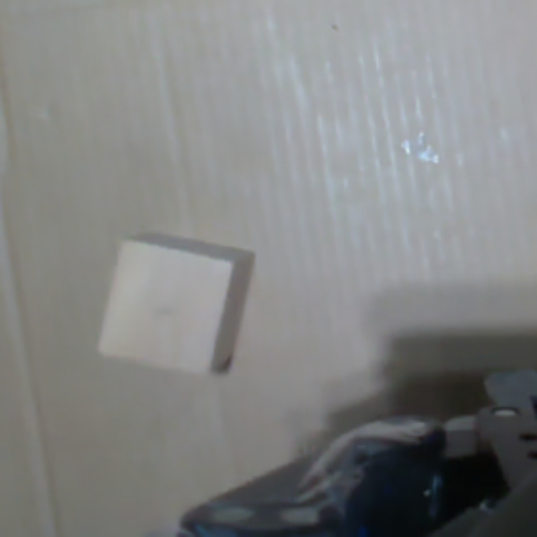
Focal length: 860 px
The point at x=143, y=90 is 0.00 m above the table.
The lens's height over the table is 0.41 m.
